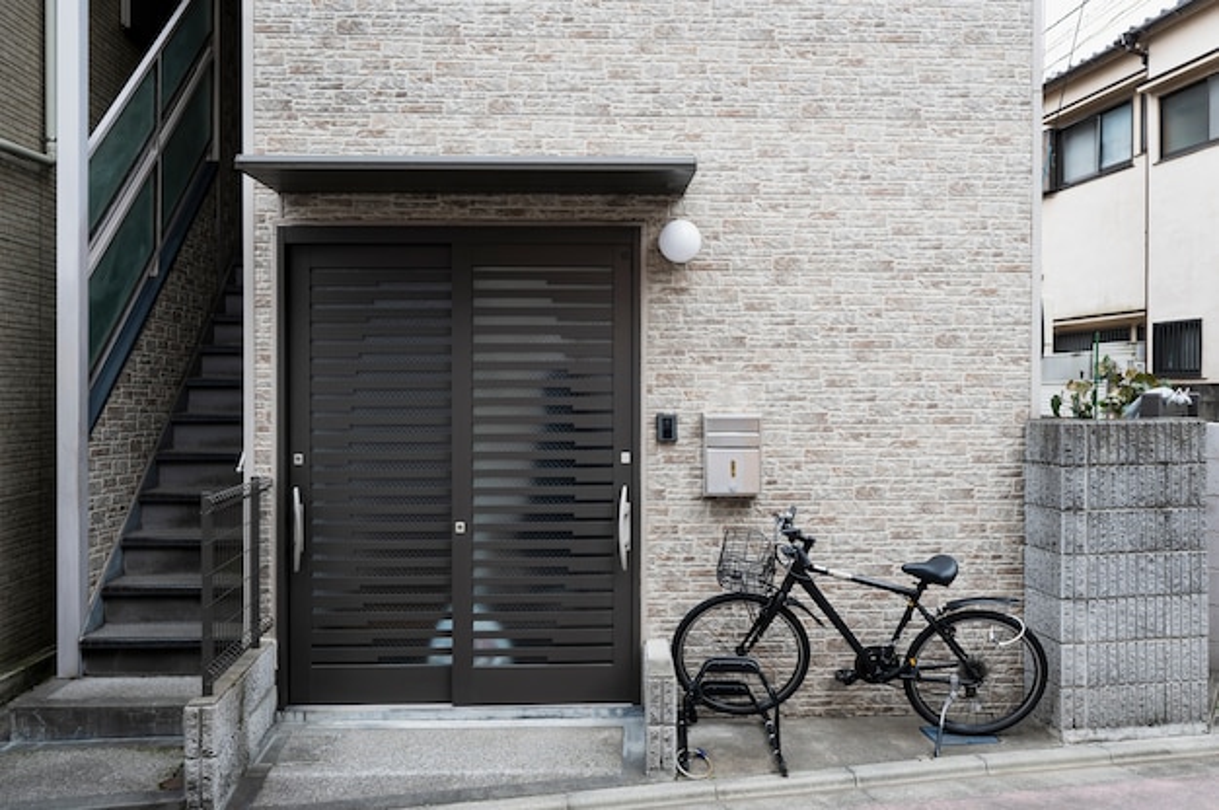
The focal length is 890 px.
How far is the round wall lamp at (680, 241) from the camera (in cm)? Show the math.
Endpoints: (680, 218), (680, 265)
True span ≈ 29.5 cm
Span in pixels = 265 − 218 = 47 px
Depth = focal length × true span / span in pixels = 890 × 29.5 / 47 = 558.6 cm
